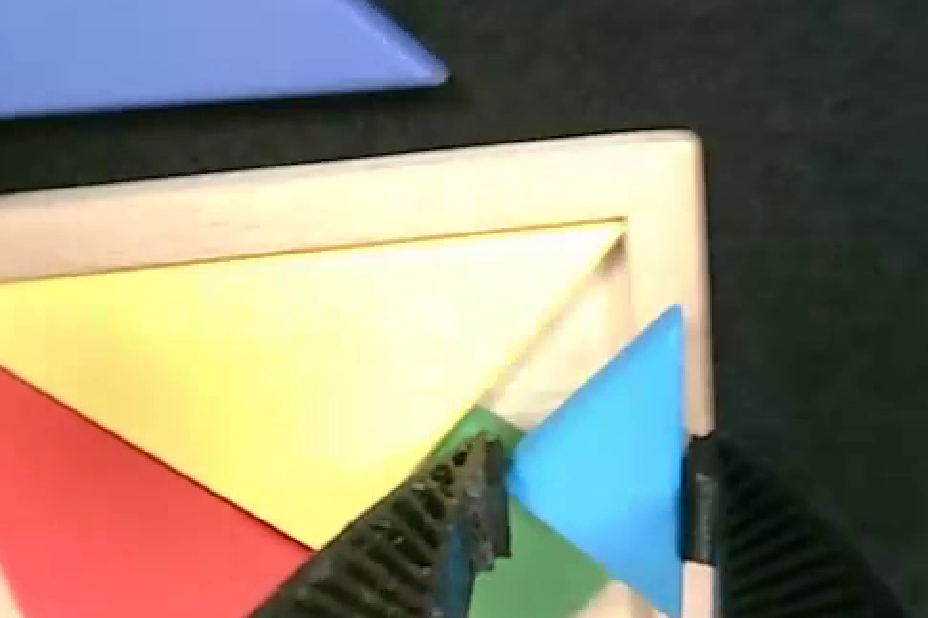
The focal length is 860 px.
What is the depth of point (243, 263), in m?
0.12
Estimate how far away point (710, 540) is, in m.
0.12
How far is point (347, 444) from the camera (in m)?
0.14
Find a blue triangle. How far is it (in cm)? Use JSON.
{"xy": [594, 471], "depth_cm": 13.0}
